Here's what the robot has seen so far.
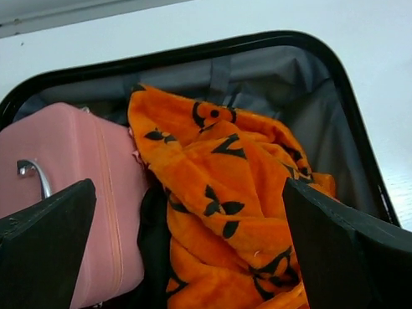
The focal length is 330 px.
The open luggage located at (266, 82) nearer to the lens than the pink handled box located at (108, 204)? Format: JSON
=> {"estimate": false}
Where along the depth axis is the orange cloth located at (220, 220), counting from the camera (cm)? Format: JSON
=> {"estimate_cm": 29.7}
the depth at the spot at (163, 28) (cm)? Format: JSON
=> {"estimate_cm": 54.2}
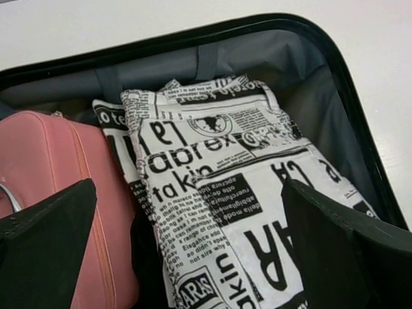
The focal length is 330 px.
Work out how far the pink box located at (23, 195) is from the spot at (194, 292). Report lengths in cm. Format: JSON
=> {"estimate_cm": 15.6}
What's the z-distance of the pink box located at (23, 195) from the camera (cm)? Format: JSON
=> {"estimate_cm": 26.3}
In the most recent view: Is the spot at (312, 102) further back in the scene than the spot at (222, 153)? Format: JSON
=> {"estimate": true}
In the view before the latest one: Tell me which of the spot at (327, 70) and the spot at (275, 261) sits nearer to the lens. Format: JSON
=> {"estimate": "spot at (275, 261)"}
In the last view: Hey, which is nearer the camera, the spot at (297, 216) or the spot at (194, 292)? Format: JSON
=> {"estimate": "spot at (297, 216)"}
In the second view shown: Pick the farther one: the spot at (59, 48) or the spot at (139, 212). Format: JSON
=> {"estimate": "spot at (59, 48)"}
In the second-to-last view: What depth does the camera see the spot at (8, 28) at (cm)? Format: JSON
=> {"estimate_cm": 57.4}
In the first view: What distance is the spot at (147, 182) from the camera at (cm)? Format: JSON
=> {"estimate_cm": 38.6}
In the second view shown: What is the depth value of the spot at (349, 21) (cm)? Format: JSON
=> {"estimate_cm": 49.4}
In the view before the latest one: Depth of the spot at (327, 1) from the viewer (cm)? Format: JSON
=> {"estimate_cm": 55.1}
